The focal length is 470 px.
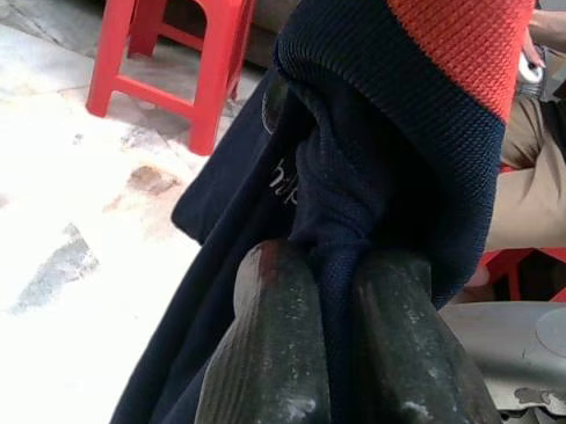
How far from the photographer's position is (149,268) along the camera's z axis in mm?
1016

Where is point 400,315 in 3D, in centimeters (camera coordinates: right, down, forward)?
(1.6, 1.4, 6.4)

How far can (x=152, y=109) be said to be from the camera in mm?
1326

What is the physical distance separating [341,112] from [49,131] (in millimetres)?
1206

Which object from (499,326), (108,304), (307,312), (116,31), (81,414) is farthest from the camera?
(116,31)

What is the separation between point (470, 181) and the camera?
0.254ft

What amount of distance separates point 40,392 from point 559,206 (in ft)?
3.148

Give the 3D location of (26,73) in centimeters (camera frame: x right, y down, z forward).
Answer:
(-65.7, -35.5, 122.1)

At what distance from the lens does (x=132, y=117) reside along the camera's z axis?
1.274 m

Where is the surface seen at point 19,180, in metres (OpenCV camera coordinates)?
(-0.569, -0.068, 1.022)

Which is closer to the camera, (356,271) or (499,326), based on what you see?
(356,271)

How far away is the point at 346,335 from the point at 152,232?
1.054 m

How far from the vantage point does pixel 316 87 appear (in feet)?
0.276

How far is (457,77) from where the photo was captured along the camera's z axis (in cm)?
7.0

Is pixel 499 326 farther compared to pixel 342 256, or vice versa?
pixel 499 326

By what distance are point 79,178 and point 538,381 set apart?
1015 millimetres

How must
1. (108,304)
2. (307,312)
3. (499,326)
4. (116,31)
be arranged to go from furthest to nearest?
(116,31) → (108,304) → (499,326) → (307,312)

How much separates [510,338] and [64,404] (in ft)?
2.404

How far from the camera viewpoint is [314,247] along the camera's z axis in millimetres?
84

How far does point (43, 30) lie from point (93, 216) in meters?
0.659

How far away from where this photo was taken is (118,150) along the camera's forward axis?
1185 millimetres

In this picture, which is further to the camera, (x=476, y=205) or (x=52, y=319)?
(x=52, y=319)

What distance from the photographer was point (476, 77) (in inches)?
2.76
